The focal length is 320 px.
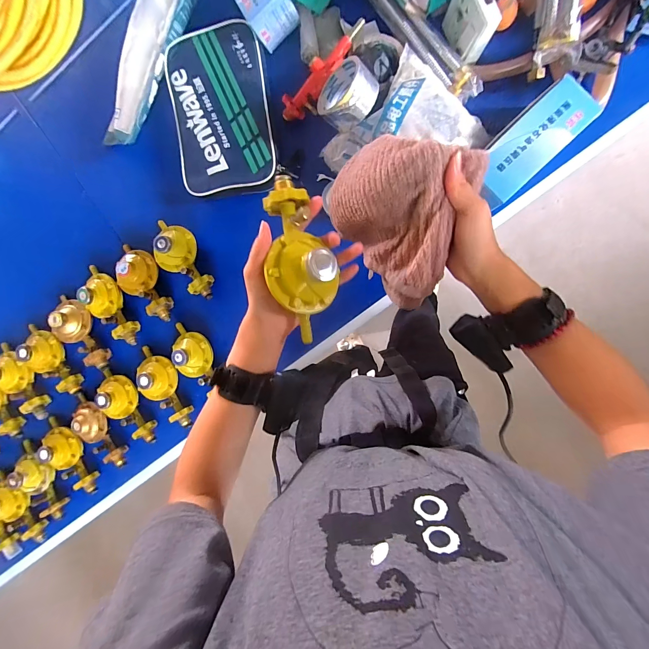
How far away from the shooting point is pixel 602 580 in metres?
0.176

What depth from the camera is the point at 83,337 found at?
0.634 metres

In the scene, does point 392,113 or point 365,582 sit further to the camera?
point 392,113

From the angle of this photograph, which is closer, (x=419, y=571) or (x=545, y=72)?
(x=419, y=571)

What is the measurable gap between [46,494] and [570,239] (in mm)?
1843

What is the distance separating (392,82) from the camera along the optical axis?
1.643 ft

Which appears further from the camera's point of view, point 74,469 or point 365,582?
point 74,469

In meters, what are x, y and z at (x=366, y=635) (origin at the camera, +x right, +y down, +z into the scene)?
(0.020, 0.149, 0.154)

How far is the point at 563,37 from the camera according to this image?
45.2cm

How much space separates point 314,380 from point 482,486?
0.357 metres

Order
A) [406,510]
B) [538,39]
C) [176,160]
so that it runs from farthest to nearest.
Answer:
[176,160]
[538,39]
[406,510]

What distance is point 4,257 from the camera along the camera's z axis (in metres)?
0.883

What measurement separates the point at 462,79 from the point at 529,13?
144mm

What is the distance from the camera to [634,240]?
1205mm

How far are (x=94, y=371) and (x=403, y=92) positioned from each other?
2.456 ft

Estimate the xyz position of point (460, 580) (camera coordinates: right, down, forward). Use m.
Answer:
(0.075, 0.140, 0.176)

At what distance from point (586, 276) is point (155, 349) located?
1626 millimetres

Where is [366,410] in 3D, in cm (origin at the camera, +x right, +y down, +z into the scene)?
(5.5, 11.2, 41.7)

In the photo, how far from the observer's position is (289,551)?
0.671ft

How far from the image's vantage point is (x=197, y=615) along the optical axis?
0.608 feet

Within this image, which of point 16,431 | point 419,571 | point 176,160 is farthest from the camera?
point 16,431

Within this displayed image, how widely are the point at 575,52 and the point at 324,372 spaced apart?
62.3 cm

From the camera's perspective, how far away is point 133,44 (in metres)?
0.553
